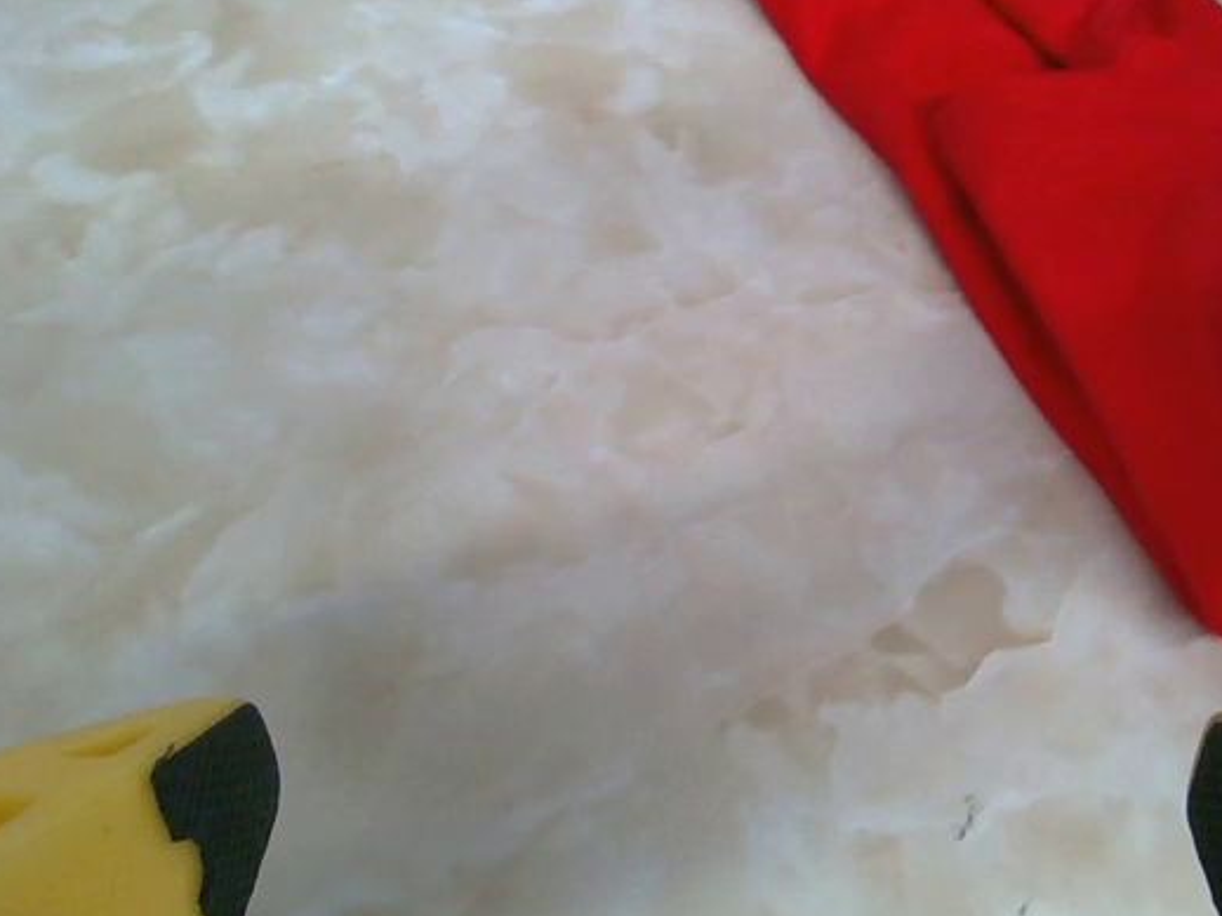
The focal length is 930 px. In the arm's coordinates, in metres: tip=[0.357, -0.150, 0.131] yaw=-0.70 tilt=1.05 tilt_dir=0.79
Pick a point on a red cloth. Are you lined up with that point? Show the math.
Red cloth: pixel (1197, 253)
Where the gripper would land, going straight down: (645, 894)
Error right in the image ~ 0.150 m
Error up in the image ~ 0.168 m
Image right, in the arm's axes = (cos(yaw), sin(yaw)) = (cos(-0.70), sin(-0.70)) = (0.765, -0.644)
Image up, in the arm's axes = (-sin(yaw), cos(yaw)) = (0.644, 0.765)
Move = error right * image right + error up * image up = 0.150 * (0.765, -0.644) + 0.168 * (0.644, 0.765) = (0.223, 0.032) m
New position = tip + move = (0.357, -0.150) + (0.223, 0.032) = (0.580, -0.118) m
Length of the move = sqrt(0.223**2 + 0.032**2) = 0.225 m
Lined up (within 0.02 m)? 0.225 >= 0.02, so no
